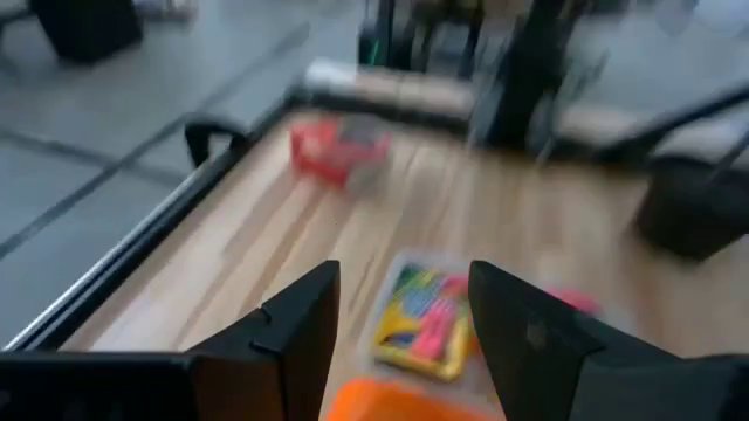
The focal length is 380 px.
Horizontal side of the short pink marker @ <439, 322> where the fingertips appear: left
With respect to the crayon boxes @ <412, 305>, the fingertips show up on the left side of the frame.
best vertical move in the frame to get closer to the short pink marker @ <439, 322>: down
